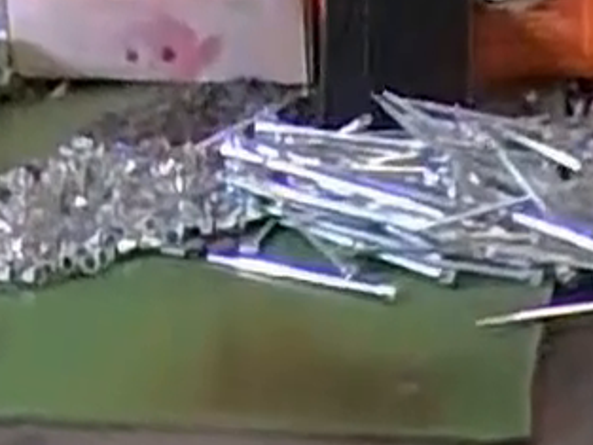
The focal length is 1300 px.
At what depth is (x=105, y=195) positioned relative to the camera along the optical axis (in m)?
0.584

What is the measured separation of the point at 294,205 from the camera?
1.799 ft

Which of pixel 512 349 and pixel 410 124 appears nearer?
pixel 512 349

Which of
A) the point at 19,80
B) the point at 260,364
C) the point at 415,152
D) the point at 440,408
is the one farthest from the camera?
the point at 19,80

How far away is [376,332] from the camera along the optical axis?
48.5cm

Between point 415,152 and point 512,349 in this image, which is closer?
point 512,349

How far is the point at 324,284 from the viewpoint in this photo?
50.7 cm

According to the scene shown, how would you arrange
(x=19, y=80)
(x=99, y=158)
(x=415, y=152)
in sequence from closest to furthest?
(x=415, y=152) → (x=99, y=158) → (x=19, y=80)

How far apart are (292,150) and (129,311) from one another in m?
0.112

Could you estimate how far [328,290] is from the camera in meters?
0.504

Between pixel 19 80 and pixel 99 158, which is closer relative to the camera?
pixel 99 158

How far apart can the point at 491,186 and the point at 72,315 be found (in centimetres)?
17.6

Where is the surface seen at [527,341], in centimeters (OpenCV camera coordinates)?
(8.2, 4.2, 45.7)

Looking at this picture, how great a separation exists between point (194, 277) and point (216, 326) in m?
0.032

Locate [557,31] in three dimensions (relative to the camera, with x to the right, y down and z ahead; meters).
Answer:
(0.136, -0.100, 0.667)

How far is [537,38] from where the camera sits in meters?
0.683

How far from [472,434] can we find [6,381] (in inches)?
6.97

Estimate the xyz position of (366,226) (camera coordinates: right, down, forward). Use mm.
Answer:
(29, 2, 530)

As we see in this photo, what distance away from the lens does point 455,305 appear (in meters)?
0.483

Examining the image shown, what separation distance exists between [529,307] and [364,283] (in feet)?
0.226

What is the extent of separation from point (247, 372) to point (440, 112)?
0.178 metres

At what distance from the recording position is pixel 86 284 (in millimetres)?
530

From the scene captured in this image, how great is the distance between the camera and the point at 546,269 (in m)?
0.489
